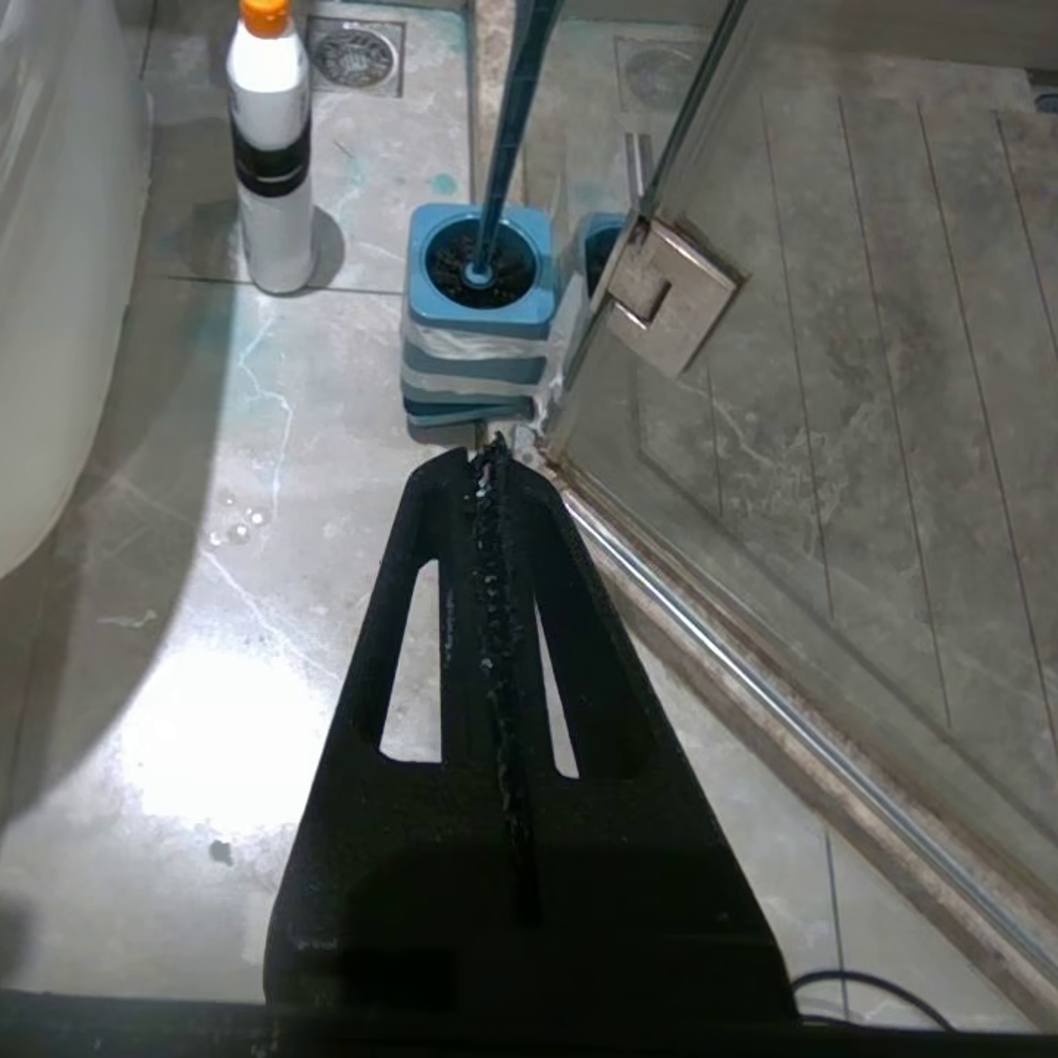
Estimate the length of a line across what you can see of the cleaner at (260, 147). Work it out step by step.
Actual size ≈ 5.6 cm
Opposite edges: (232, 148), (310, 146)
Apparent size = √((310 - 232)² + (148 - 146)²) = 78 px
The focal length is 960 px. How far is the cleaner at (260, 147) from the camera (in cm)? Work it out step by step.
Depth = focal length × actual size / apparent size = 960 × 5.6 / 78 = 68.9 cm
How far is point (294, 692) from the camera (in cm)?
70.5
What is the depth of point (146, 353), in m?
0.81
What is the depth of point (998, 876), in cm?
63.4
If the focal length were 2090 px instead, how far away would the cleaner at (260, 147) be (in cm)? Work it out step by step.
Depth = focal length × actual size / apparent size = 2090 × 5.6 / 78 = 150.1 cm
